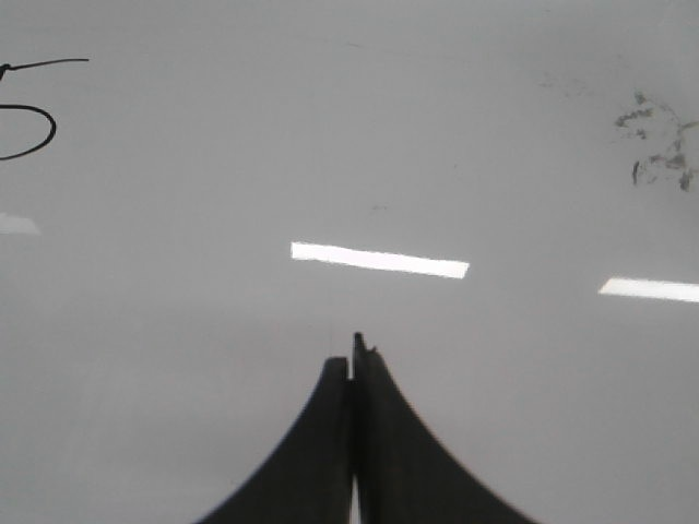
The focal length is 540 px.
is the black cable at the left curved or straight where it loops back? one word Curved
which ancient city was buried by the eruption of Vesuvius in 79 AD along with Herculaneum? Pompeii
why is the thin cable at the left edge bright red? It isn't red, the cable at the left edge is black.
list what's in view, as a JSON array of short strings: ["pale grey surface", "black gripper", "black cable", "bright light strips", "dark smudges"]
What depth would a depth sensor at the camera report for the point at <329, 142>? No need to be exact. 330mm
